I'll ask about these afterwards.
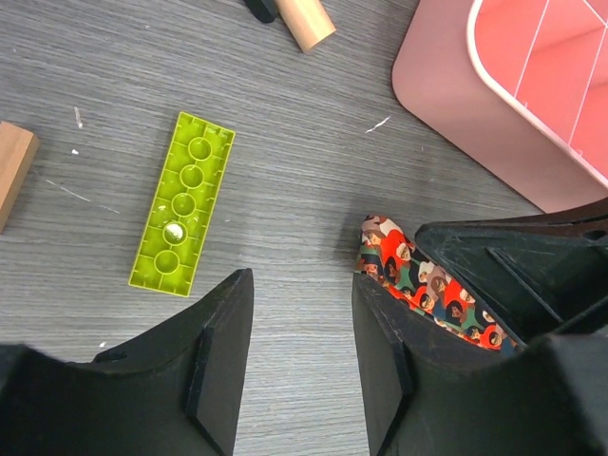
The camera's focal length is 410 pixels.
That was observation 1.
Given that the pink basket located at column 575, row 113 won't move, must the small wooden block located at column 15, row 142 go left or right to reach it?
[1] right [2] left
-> 1
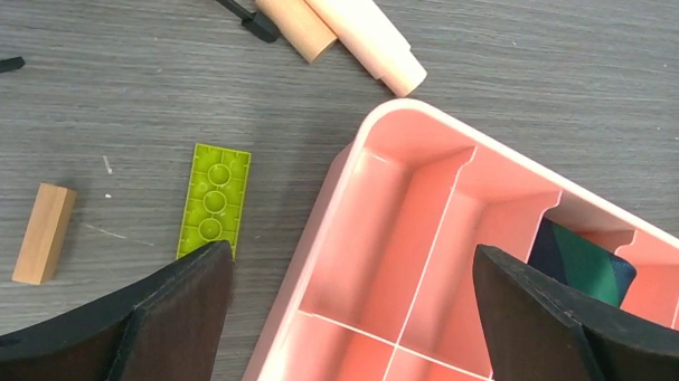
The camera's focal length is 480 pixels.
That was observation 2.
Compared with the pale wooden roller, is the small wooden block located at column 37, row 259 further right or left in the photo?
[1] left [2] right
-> 1
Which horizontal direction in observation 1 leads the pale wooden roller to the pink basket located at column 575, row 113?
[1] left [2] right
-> 2
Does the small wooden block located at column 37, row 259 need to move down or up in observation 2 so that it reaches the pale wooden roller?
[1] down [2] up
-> 2
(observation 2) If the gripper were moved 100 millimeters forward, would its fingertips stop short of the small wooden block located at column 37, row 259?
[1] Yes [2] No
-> 2
